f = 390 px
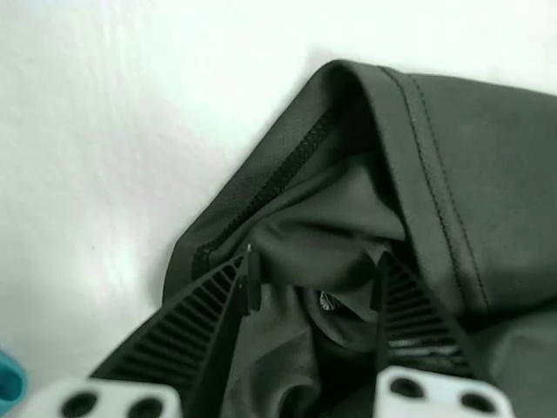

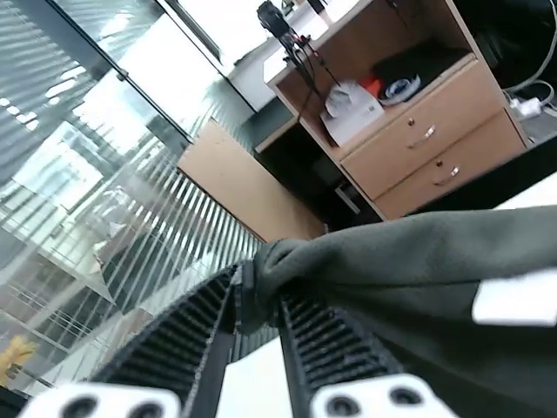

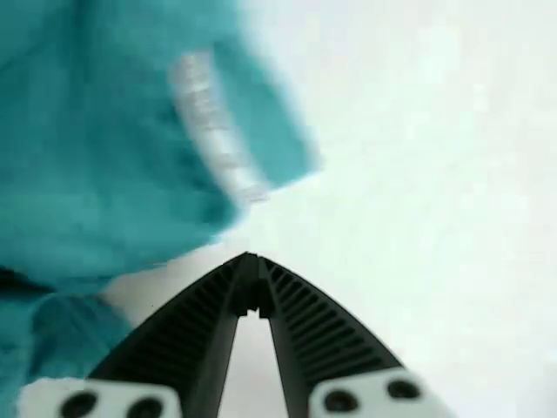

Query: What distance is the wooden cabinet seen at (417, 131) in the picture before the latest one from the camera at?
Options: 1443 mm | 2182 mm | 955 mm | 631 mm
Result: 1443 mm
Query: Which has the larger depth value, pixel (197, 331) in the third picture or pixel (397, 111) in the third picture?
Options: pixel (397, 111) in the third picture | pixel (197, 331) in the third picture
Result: pixel (397, 111) in the third picture
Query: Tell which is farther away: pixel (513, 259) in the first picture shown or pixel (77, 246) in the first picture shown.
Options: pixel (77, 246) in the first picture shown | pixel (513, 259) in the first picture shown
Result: pixel (77, 246) in the first picture shown
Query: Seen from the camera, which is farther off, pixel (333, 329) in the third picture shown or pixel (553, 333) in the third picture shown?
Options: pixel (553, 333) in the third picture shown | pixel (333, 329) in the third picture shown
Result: pixel (553, 333) in the third picture shown
